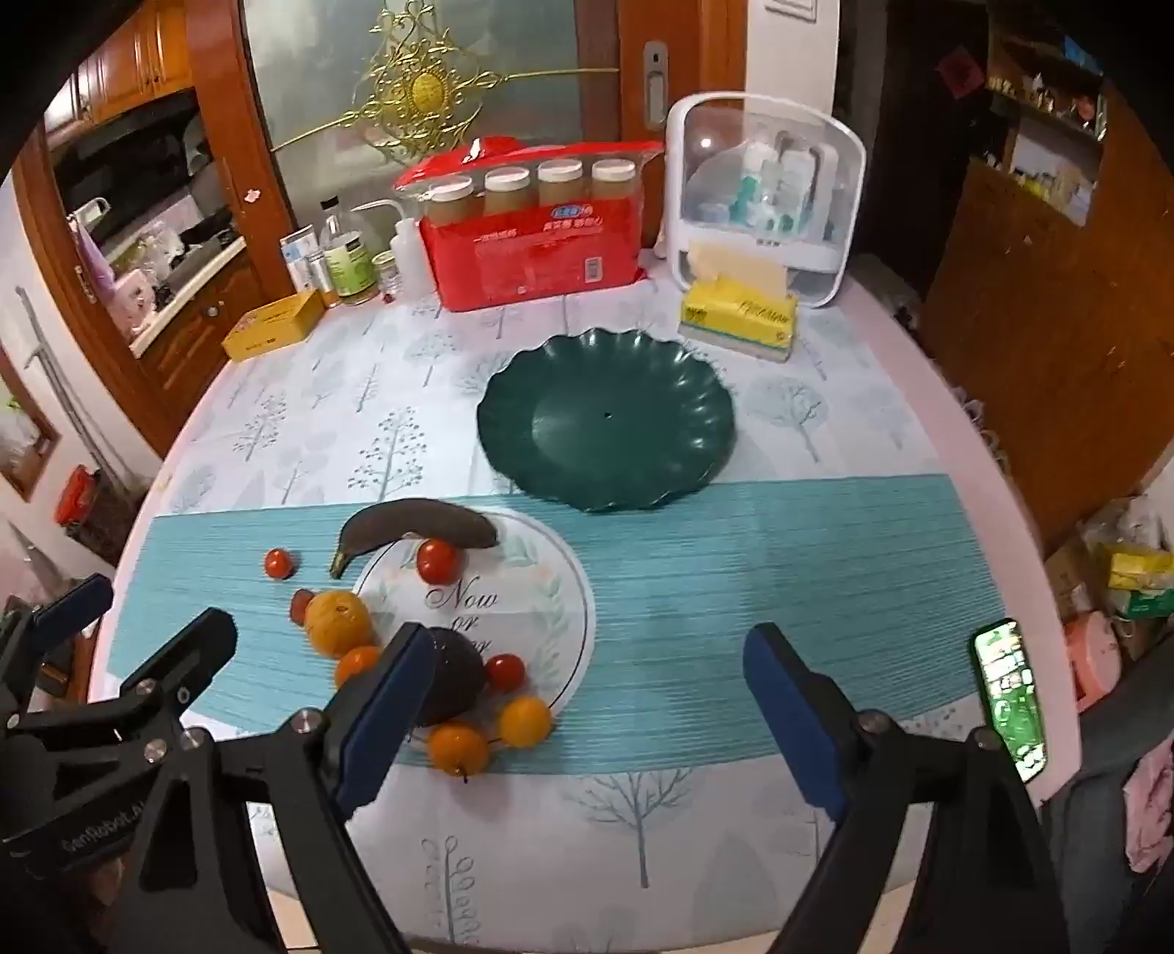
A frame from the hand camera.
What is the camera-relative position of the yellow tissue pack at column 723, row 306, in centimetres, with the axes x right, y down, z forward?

(15.4, -22.6, 46.1)

